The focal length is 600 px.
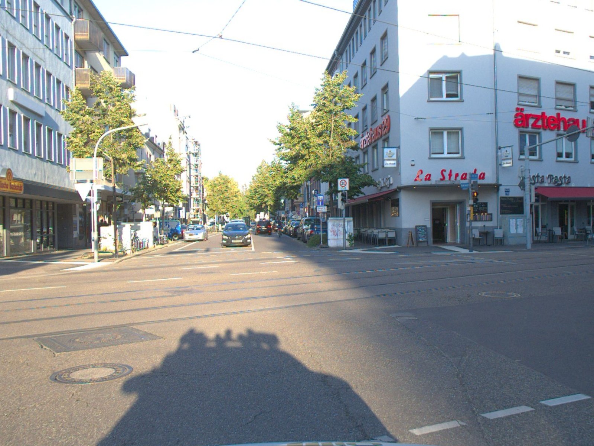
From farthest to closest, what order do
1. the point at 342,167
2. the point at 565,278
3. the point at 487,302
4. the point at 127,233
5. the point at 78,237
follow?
the point at 78,237, the point at 342,167, the point at 127,233, the point at 565,278, the point at 487,302

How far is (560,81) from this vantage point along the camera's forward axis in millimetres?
36814

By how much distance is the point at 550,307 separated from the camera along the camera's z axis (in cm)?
975

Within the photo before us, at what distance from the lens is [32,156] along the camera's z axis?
31145mm

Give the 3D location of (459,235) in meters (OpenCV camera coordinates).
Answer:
(9.40, 0.66, 34.55)

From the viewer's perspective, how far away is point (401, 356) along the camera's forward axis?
21.6ft

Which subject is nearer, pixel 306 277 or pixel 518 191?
pixel 306 277

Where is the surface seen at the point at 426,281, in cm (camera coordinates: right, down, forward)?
(308, 132, 1426)

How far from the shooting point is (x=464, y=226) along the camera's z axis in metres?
34.0

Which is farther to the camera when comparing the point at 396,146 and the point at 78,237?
the point at 78,237

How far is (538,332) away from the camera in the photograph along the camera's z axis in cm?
782

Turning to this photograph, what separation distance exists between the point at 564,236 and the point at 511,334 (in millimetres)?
33269

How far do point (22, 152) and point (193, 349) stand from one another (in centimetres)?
2661

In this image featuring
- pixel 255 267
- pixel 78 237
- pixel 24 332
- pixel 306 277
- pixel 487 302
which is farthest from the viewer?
pixel 78 237

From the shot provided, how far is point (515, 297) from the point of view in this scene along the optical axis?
434 inches

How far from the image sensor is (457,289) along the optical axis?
12.3m

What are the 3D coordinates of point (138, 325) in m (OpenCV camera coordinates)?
(-2.28, 1.41, 8.66)

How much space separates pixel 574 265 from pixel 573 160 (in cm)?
2267

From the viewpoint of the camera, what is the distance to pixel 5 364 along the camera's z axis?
623cm

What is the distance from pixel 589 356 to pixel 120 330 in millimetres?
5792

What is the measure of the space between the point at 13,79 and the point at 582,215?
33.6 m

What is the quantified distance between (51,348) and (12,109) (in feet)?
81.2

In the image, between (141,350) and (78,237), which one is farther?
(78,237)
